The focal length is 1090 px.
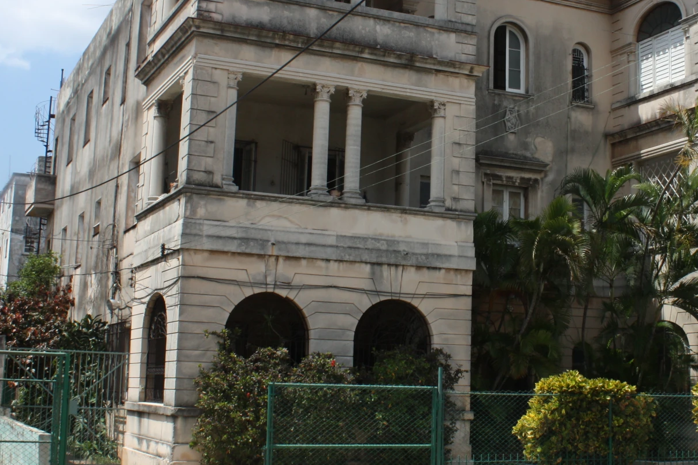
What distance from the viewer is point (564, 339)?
24451 mm

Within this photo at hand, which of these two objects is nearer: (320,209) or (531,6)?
(320,209)

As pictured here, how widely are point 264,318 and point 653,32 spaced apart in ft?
40.0

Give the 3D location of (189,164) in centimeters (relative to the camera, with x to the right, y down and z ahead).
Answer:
(-292, -125, 2040)

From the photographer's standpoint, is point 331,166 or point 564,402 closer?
point 564,402

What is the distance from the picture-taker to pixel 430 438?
17624 millimetres

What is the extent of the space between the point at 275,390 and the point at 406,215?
530 cm

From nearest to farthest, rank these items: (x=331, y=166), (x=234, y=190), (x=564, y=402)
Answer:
1. (x=564, y=402)
2. (x=234, y=190)
3. (x=331, y=166)

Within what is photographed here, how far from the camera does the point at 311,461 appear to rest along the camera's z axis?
17.6 meters

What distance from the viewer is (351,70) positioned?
21.7 metres

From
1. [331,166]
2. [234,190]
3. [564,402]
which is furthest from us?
[331,166]

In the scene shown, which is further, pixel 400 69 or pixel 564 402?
pixel 400 69

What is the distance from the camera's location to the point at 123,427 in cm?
2322

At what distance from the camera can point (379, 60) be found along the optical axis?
21.8 meters

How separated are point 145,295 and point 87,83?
48.1 ft

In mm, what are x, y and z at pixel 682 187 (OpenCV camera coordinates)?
(7097, -952, 22638)

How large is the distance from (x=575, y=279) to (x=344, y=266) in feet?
16.0

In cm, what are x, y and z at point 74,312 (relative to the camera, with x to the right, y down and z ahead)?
(-758, 220, 3138)

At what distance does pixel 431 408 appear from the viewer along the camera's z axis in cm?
1828

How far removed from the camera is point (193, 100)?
20611 millimetres

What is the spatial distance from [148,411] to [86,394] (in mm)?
4354

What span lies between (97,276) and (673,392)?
1498 cm

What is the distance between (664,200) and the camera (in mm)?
22902
